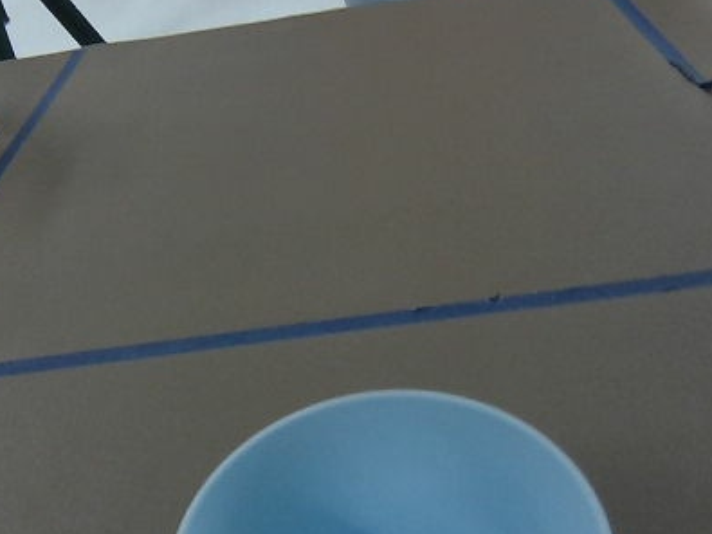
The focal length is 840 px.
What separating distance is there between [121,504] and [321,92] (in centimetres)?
32.2

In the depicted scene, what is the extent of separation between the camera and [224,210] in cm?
42.2

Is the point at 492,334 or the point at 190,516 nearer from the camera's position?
the point at 190,516

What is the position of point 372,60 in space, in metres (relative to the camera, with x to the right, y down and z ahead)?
(0.011, -0.135, 0.561)

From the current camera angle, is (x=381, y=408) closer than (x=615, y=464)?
Yes

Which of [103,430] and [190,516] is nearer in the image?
[190,516]

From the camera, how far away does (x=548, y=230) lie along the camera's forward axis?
36.6 centimetres

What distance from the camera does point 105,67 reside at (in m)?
0.627

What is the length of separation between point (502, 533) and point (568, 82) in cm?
35.9

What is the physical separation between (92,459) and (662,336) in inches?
8.11

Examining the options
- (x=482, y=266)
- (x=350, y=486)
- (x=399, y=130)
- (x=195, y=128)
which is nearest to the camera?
(x=350, y=486)

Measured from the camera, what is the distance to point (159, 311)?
0.357m

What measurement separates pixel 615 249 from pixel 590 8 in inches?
11.51

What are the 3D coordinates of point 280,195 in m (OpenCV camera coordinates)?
(-0.038, -0.036, 0.426)

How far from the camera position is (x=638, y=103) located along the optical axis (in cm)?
45.3

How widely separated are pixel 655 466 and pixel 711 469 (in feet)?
0.052

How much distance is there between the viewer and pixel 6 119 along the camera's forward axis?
0.570 meters

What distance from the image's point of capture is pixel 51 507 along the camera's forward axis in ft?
0.895

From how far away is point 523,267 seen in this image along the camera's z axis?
0.345m

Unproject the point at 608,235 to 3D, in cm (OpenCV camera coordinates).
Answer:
(10.6, -1.3, 35.6)

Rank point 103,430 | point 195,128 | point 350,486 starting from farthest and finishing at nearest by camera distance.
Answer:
point 195,128, point 103,430, point 350,486

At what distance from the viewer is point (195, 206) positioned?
43.0cm

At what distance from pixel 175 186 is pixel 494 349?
8.67 inches
